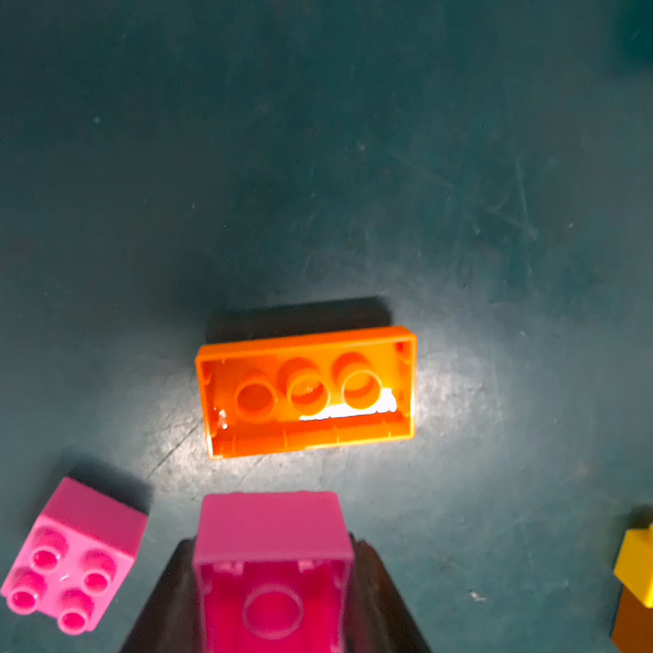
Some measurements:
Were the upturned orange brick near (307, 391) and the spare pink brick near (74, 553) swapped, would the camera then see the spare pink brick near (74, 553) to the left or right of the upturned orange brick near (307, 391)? Right.
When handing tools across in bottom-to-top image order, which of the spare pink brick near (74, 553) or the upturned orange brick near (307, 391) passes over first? The spare pink brick.
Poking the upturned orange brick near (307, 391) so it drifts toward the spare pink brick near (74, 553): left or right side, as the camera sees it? Right.
